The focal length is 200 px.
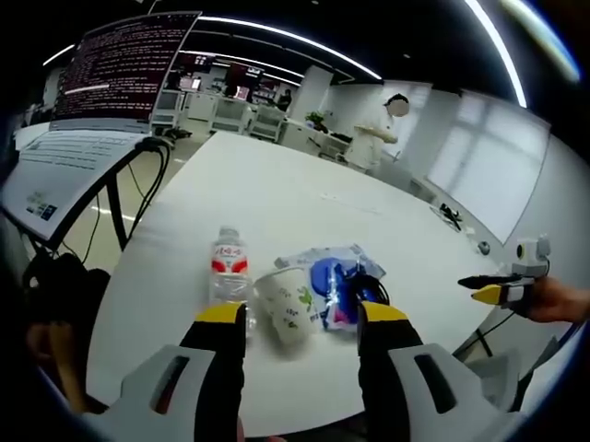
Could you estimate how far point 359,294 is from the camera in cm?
29.5

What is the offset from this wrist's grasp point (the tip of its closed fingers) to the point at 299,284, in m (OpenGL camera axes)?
(0.000, -0.022, -0.090)

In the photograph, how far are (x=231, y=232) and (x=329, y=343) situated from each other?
0.220 metres

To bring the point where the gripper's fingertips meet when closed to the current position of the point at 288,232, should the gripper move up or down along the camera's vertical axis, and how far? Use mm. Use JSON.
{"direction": "up", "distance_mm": 26}

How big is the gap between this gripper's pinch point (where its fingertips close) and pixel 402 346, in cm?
8.0

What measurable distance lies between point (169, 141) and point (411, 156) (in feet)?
13.188

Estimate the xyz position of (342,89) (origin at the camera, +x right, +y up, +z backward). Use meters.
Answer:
(1.328, 4.283, -5.229)

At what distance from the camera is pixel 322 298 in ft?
0.949

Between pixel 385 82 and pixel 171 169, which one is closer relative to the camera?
pixel 171 169

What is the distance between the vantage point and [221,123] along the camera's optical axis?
227.9 centimetres

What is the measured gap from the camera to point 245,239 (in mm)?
347

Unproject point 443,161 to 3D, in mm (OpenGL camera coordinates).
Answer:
(2171, 910, -2304)

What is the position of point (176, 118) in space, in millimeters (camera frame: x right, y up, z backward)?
(-1723, 1417, -2007)

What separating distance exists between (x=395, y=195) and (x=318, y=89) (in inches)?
218.70

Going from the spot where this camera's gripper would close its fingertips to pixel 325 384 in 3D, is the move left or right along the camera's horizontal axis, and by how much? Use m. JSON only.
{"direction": "right", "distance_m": 0.032}

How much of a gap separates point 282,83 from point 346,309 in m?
6.941

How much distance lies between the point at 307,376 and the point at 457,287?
0.625m

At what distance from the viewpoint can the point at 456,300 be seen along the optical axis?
42.5 cm

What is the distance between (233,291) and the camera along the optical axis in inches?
7.95

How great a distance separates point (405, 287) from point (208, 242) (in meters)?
0.431

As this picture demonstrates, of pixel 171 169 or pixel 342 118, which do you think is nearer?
pixel 171 169

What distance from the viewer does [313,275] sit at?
320mm

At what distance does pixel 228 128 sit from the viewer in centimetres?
234.5

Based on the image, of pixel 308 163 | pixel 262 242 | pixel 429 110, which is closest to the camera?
pixel 262 242

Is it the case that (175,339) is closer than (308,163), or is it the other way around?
(175,339)

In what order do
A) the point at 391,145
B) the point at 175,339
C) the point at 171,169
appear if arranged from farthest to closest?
1. the point at 391,145
2. the point at 171,169
3. the point at 175,339

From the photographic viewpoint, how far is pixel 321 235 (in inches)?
17.87
